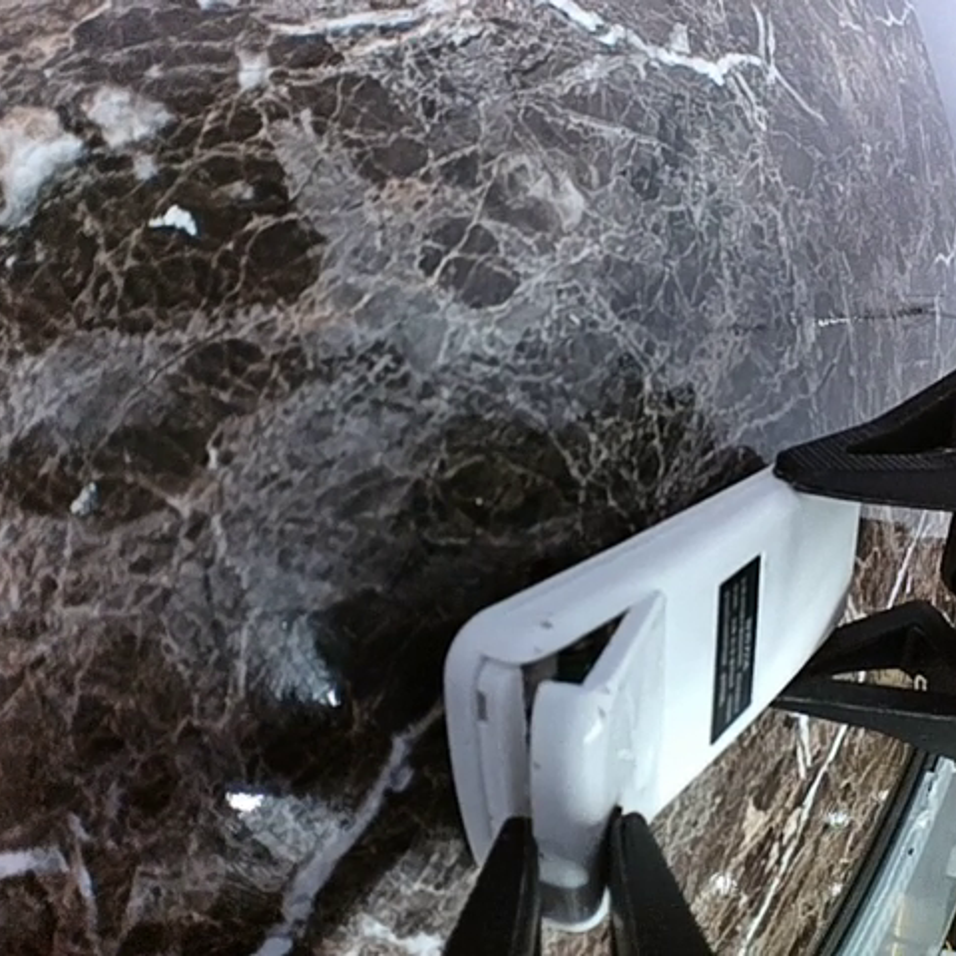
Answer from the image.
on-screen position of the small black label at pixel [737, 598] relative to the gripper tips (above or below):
above
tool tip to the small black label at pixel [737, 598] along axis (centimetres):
4.3
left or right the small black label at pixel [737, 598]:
right
